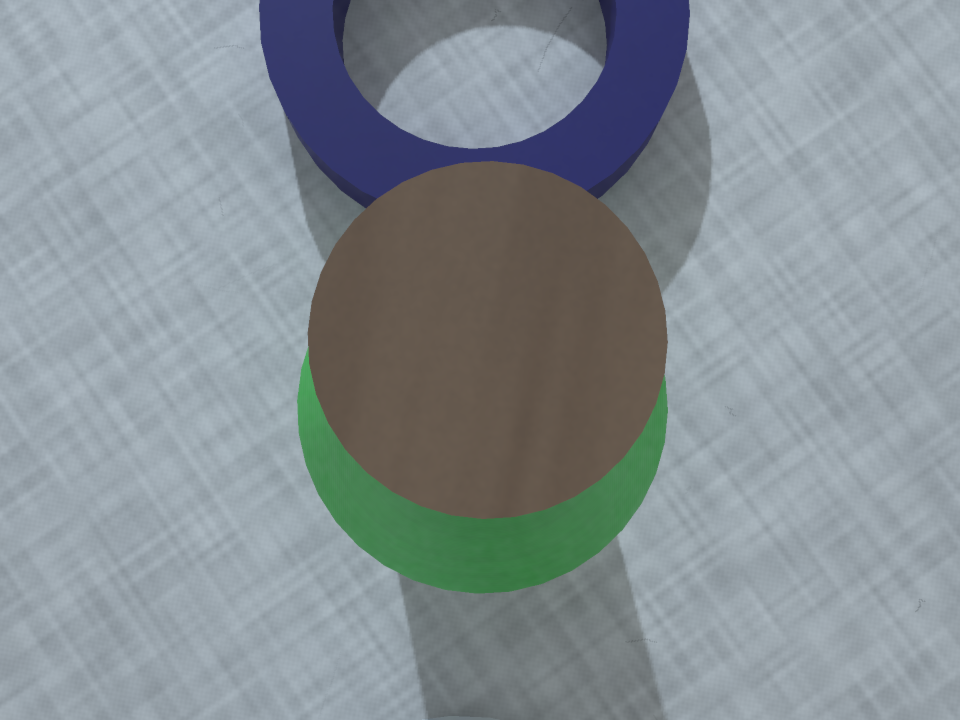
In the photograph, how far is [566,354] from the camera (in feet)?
0.32

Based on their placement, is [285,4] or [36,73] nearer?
[285,4]

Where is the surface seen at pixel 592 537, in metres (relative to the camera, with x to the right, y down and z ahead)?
(0.017, 0.027, 0.179)

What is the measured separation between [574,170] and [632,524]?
9.8 cm

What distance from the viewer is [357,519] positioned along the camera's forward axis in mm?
178

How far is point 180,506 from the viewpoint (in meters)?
0.33

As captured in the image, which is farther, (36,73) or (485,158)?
(36,73)

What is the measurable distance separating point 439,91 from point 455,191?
0.810ft

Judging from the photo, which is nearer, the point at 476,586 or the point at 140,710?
the point at 476,586

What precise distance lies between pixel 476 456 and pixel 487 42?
0.26 m

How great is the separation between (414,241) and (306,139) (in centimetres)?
22.2

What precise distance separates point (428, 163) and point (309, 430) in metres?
0.14

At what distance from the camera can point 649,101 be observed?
0.31 metres

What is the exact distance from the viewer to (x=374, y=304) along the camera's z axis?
0.323ft

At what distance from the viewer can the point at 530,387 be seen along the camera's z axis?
98 mm

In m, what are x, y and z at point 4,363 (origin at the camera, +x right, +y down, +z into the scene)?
(-0.133, 0.001, 0.330)

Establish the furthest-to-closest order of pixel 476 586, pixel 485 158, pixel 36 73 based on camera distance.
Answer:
pixel 36 73 > pixel 485 158 > pixel 476 586

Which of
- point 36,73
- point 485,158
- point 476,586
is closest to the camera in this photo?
point 476,586

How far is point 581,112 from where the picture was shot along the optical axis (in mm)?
313

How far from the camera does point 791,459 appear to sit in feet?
1.07

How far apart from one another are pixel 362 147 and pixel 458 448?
0.740ft

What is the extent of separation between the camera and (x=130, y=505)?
1.069 feet

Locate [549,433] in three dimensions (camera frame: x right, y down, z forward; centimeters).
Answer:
(0.6, 0.6, 9.7)
